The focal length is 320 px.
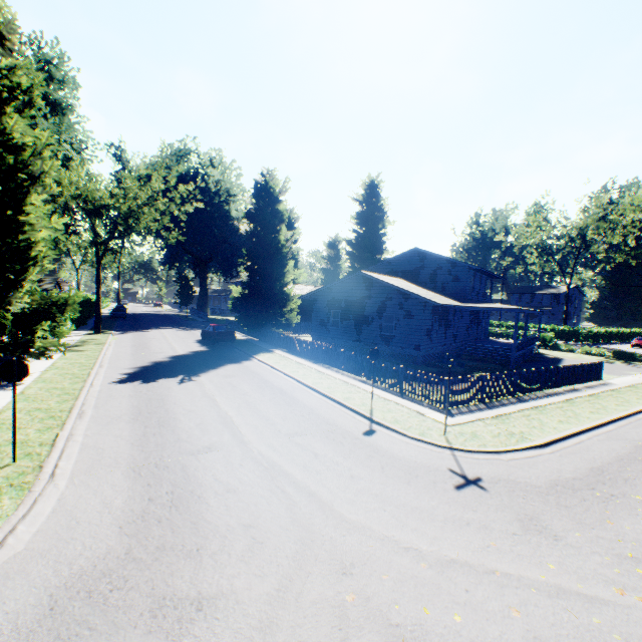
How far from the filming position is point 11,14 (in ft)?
41.1

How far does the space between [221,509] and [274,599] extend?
2199 mm

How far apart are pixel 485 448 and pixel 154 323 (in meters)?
44.2

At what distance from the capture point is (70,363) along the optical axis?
1705 centimetres

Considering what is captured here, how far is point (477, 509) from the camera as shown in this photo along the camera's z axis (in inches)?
257

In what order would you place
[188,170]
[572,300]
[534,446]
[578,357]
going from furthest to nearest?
[572,300] > [188,170] > [578,357] > [534,446]

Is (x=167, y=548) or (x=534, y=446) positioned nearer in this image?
(x=167, y=548)

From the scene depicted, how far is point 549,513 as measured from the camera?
21.5 ft

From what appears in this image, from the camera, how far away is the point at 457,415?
39.4 feet

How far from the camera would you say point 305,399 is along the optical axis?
13.3 meters

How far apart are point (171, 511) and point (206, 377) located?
1050 cm

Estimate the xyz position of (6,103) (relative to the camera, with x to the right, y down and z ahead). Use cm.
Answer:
(-1253, -865, 1279)

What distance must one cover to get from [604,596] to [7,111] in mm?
22489

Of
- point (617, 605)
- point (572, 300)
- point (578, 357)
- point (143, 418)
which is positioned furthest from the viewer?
point (572, 300)

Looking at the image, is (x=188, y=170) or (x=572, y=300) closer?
(x=188, y=170)

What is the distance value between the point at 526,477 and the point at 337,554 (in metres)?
5.49

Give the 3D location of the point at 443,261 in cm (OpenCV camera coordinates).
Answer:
(1198, -582, 3130)

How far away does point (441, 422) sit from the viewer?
440 inches

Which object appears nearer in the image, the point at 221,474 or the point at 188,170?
the point at 221,474

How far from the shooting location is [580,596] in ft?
15.2

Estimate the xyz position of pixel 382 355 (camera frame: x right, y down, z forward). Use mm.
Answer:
(4715, 2645, 24531)

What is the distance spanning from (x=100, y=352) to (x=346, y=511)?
2050 cm

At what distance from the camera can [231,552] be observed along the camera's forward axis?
16.7ft
